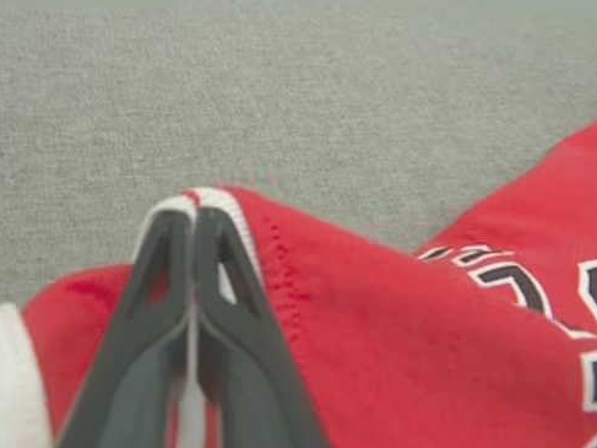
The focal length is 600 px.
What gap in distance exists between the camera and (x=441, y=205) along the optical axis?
0.783 feet

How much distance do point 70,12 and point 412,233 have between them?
178 millimetres

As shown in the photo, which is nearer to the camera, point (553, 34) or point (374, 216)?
point (374, 216)

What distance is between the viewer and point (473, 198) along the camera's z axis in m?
0.247

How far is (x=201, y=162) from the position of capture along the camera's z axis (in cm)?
21.6

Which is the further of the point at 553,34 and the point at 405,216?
the point at 553,34

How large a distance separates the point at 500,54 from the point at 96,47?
0.211m

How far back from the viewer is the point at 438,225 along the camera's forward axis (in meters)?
0.231

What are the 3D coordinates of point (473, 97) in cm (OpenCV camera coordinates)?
(8.0, -5.9, 29.7)

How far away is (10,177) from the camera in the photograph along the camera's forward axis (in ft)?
0.606

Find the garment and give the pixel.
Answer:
(554, 410)

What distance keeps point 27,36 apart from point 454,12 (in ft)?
0.779

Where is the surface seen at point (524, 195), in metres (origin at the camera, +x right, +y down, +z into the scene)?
(0.084, -0.011, 0.250)

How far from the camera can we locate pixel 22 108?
8.16 inches

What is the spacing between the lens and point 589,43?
38.0 centimetres

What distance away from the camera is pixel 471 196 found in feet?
0.807

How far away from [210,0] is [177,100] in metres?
0.091
